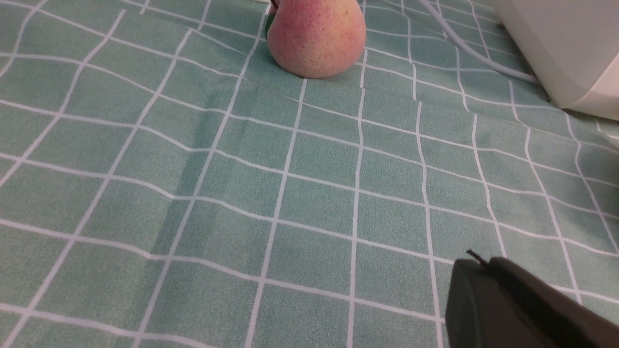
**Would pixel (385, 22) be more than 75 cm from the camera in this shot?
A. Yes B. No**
B.

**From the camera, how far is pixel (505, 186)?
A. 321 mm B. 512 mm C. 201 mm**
A.

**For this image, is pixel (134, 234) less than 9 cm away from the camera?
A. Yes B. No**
B.

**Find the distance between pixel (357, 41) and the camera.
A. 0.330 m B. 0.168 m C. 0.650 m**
A.

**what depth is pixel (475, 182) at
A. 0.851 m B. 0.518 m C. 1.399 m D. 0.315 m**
D.

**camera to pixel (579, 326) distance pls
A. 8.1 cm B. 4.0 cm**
A.

